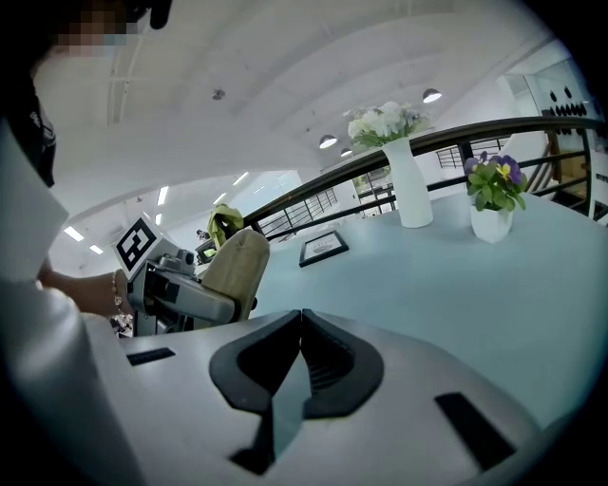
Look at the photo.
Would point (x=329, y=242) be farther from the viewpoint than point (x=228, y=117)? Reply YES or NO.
NO
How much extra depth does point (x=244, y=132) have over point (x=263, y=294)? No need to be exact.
Approximately 101 inches
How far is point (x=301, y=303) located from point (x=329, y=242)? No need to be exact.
Approximately 10 inches
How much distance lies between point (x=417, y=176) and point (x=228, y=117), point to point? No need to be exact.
Approximately 158 inches
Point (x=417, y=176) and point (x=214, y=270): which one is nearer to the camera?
Point (x=214, y=270)
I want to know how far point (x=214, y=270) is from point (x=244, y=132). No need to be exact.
Approximately 162 inches
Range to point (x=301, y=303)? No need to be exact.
Approximately 11 inches
